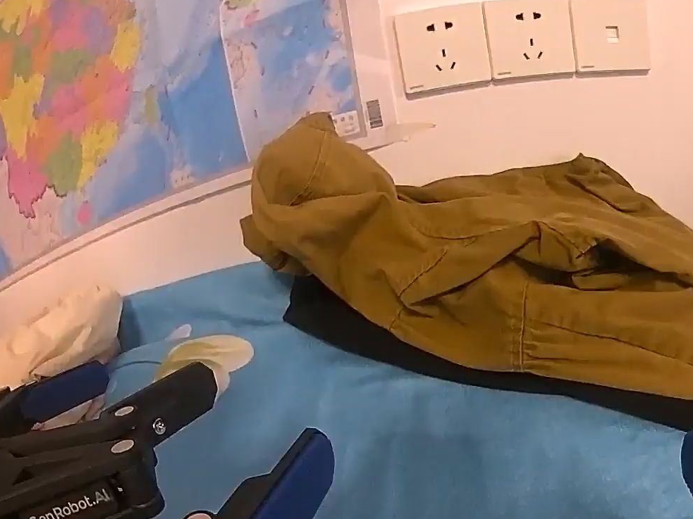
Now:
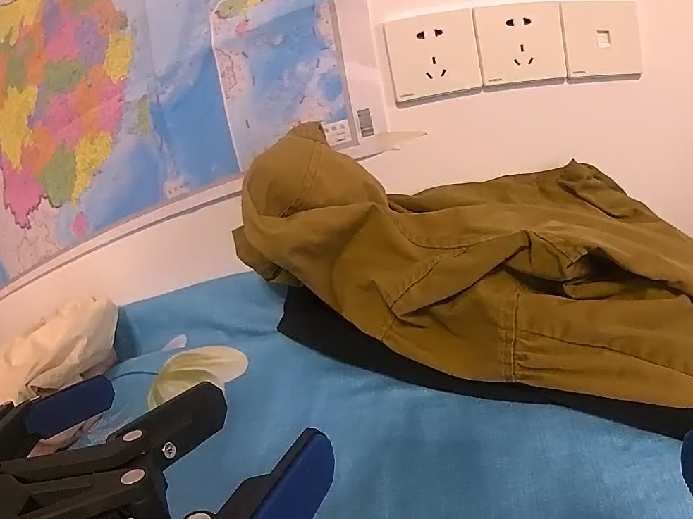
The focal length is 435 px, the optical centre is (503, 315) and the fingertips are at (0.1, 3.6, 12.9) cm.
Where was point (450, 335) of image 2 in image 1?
[458, 325]
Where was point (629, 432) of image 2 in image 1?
[636, 423]
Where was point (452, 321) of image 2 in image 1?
[461, 311]
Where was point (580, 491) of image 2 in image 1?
[587, 482]
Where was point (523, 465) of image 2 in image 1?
[530, 456]
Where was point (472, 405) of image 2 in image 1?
[480, 395]
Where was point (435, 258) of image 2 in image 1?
[444, 248]
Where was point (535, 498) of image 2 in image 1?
[542, 489]
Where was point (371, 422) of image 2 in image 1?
[377, 412]
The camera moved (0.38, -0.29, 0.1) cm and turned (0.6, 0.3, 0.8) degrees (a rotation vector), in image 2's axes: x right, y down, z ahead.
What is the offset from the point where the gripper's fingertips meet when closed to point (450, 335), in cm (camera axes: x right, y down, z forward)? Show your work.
In image 1: (458, 325)
Lens distortion: small
Corrected for the turn = (458, 325) rotated by (-0.6, -0.3, -0.8) degrees = (456, 330)
Disparity in x = 456 - 450 = 6 px, too small to triangulate
Depth by eye ≈ 26.4 cm
Right of the camera = (x - centre x) · depth / focal length = (450 - 503) · 26.4 / 435 = -3.2 cm
Down from the camera = (y - centre y) · depth / focal length = (335 - 315) · 26.4 / 435 = 1.2 cm
From the fingertips = (right, down, depth) - fingertips = (-3.2, 1.2, 26.4) - (0.1, 3.6, 12.9) = (-3.3, -2.4, 13.5) cm
Would the fingertips close on that exact spot? no
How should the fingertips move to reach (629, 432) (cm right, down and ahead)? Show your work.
In image 1: (636, 423)
Lens distortion: small
Corrected for the turn = (636, 423) rotated by (-0.6, -0.3, -0.8) degrees = (635, 426)
Disparity in x = 635 - 629 = 6 px, too small to triangulate
Depth by eye ≈ 22.6 cm
Right of the camera ≈ 6.9 cm
Down from the camera ≈ 6.4 cm
From the fingertips = (right, down, depth) - fingertips = (6.9, 6.4, 22.6) - (0.1, 3.6, 12.9) = (6.8, 2.8, 9.7) cm
Would the fingertips close on that exact spot? no
